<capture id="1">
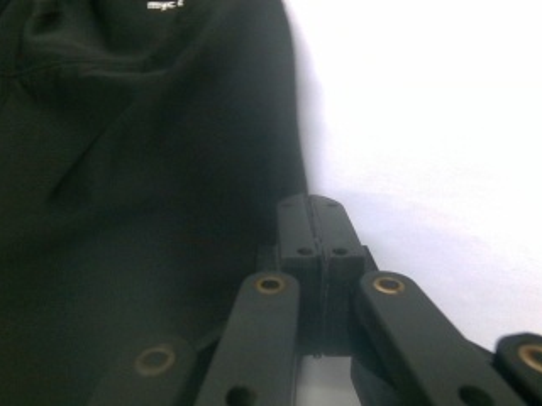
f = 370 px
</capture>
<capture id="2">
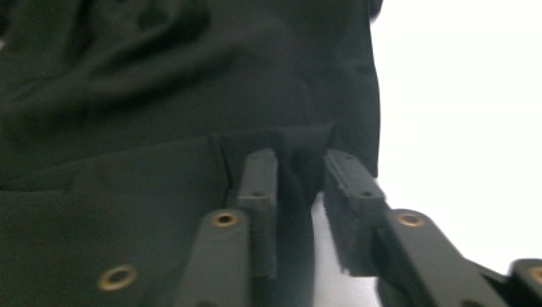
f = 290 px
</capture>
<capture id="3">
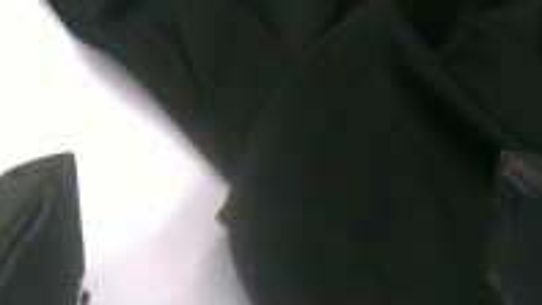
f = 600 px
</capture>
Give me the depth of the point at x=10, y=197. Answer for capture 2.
128 millimetres

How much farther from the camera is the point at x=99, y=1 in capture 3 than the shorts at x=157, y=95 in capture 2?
53 millimetres

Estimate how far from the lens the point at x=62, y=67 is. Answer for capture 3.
192 millimetres

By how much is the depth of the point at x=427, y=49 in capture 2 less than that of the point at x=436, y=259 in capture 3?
25 millimetres

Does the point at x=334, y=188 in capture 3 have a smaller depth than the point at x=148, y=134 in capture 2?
No

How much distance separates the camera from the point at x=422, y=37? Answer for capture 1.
147 millimetres

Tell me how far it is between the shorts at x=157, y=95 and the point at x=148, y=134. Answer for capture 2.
22 millimetres

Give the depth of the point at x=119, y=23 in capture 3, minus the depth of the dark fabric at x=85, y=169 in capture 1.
43 millimetres

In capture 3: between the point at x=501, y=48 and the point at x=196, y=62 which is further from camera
The point at x=501, y=48

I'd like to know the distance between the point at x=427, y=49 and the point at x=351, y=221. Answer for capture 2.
132 millimetres

